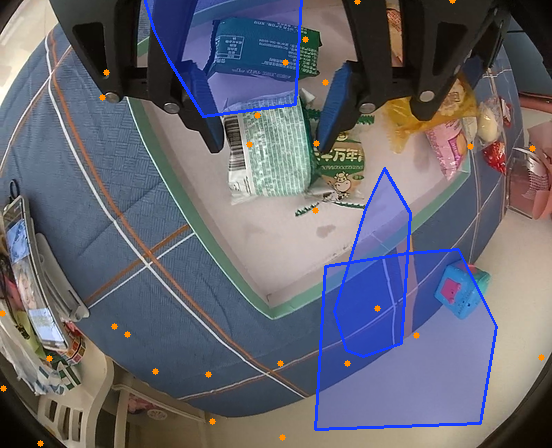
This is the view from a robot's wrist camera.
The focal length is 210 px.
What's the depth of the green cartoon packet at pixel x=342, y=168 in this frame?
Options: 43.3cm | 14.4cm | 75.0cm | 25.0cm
14.4cm
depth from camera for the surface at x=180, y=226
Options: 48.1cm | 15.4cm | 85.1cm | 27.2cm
15.4cm
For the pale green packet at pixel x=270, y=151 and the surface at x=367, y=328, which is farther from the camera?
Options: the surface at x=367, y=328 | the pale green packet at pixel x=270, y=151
the surface at x=367, y=328
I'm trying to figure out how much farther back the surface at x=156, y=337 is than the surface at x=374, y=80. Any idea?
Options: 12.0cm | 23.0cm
12.0cm
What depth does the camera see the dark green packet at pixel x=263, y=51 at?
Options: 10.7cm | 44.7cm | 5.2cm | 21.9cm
10.7cm
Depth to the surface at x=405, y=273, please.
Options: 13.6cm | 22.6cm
22.6cm
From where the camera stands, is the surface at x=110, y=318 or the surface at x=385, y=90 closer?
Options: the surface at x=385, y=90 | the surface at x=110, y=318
the surface at x=385, y=90
